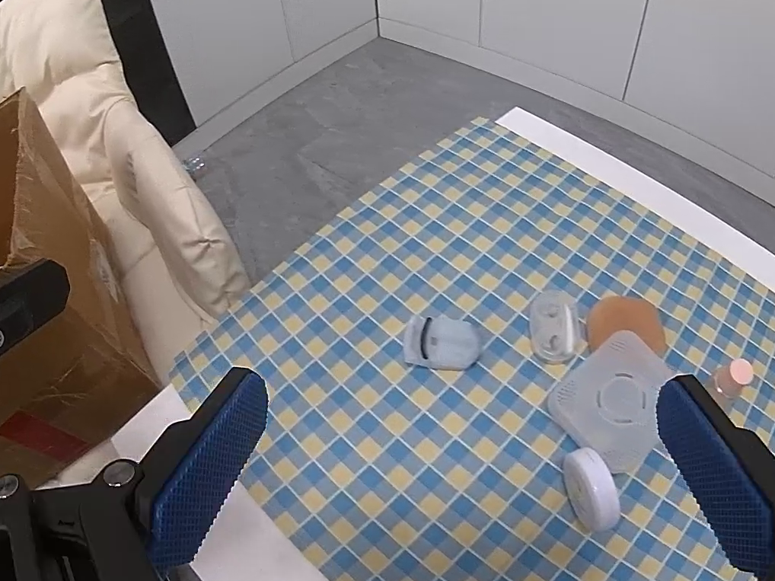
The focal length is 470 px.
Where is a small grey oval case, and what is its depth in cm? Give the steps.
Position in the image: (553, 328)
Endpoints: (529, 329), (581, 322)
Apparent size = sqrt((581 - 529)^2 + (329 - 322)^2) = 52 px
Physical size: about 4.1 cm
Distance = focal length * physical size / apparent size = 470 * 4.1 / 52 = 37.1 cm
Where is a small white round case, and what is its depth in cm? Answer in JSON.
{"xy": [591, 488], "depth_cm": 23.4}
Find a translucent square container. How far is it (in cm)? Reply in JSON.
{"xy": [610, 400], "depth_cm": 29.1}
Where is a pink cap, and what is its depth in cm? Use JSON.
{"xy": [735, 375], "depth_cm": 26.9}
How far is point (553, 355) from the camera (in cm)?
33.9
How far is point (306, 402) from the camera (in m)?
0.319
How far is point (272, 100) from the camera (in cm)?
133.1
